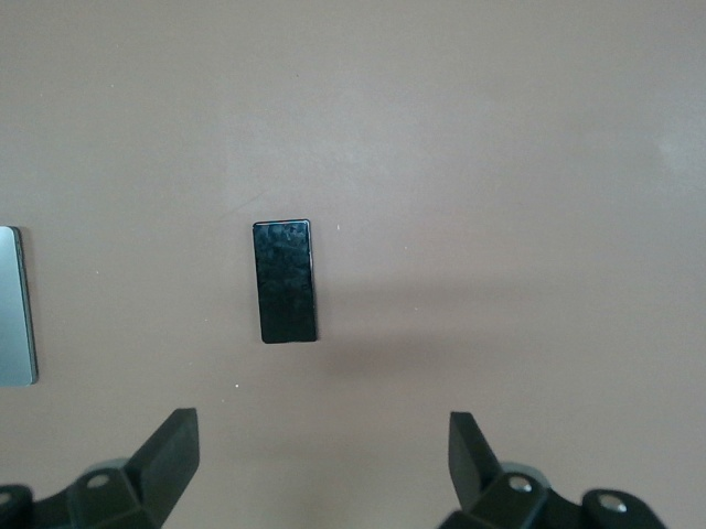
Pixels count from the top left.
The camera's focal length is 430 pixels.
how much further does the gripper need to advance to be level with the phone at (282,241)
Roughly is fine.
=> 15 in ahead.
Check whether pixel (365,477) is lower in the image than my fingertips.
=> Yes.
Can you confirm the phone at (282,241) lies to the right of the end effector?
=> No.
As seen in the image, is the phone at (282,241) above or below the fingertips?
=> In the image, the phone at (282,241) is above the fingertips.
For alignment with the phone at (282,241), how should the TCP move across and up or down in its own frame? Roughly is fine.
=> It's 3 in to the left and 2 in up.
